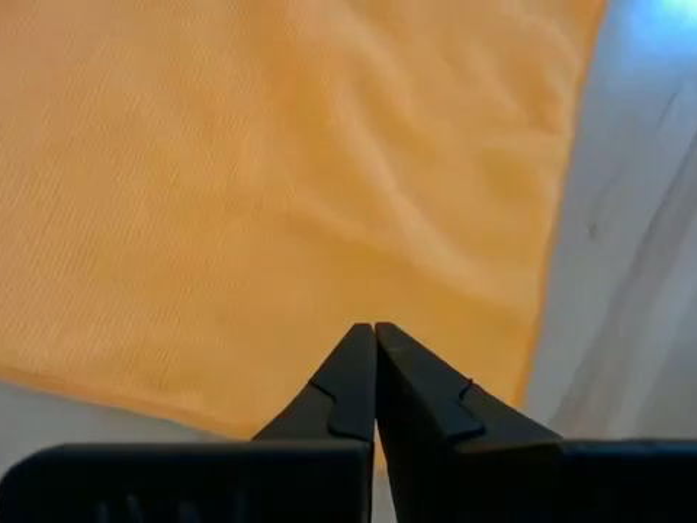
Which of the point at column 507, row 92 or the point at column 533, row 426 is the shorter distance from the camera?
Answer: The point at column 533, row 426.
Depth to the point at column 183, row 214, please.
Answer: 19.0 centimeters.
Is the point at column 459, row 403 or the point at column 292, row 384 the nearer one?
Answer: The point at column 459, row 403.
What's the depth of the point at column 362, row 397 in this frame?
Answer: 7.0 centimeters.
